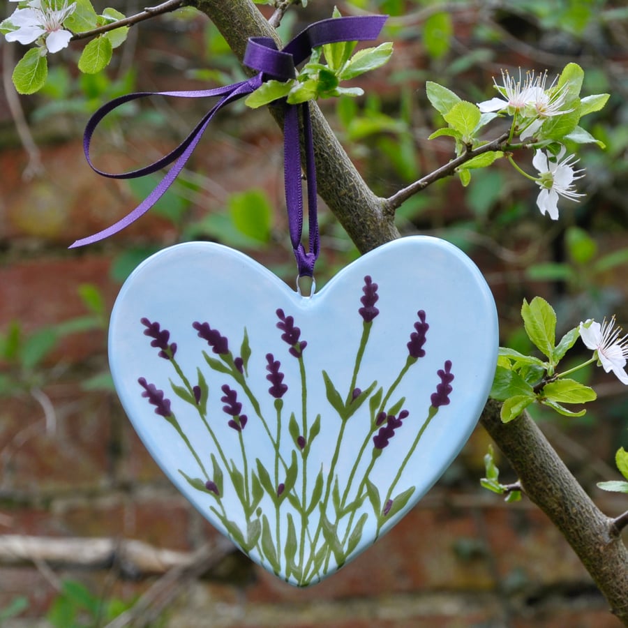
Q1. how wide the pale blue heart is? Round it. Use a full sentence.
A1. From the image, the width of the pale blue heart is estimated at 12 cm.

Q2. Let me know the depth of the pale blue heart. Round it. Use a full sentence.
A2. The depth of the pale blue heart is 39 cm.

